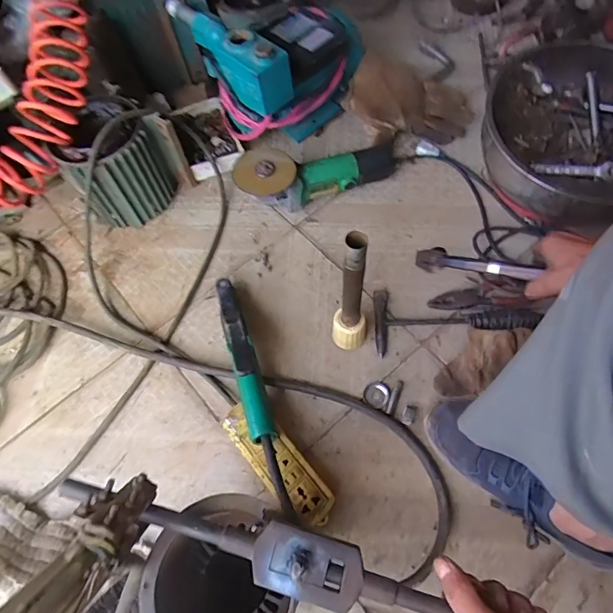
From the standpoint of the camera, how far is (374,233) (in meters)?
0.750

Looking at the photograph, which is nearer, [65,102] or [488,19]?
[65,102]

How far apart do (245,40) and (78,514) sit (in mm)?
642

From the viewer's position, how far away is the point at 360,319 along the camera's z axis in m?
0.618

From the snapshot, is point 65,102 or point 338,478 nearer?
point 338,478

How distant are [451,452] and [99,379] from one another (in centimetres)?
51.5

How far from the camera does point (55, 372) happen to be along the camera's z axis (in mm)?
686

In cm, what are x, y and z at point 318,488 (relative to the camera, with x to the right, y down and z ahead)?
(1.5, 23.0, 56.3)

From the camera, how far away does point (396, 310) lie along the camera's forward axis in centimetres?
70.0

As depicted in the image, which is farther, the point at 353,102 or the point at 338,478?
the point at 353,102

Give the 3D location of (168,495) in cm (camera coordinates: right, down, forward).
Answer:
(-18.3, 25.0, 59.0)

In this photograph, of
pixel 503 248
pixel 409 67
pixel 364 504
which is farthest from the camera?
pixel 409 67

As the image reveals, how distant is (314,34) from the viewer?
73.6 cm

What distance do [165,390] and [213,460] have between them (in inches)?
5.13

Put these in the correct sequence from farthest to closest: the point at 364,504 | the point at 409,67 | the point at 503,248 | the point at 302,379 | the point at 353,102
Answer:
1. the point at 409,67
2. the point at 353,102
3. the point at 503,248
4. the point at 302,379
5. the point at 364,504

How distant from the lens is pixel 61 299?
742mm

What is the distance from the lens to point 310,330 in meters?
0.690

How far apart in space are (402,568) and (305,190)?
0.565 meters

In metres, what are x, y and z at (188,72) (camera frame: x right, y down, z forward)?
(-0.245, -0.486, 0.924)

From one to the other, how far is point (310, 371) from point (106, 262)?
40.6cm

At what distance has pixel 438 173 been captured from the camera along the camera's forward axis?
2.632ft

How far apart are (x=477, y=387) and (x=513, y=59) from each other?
56.5 cm

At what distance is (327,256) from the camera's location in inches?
29.18
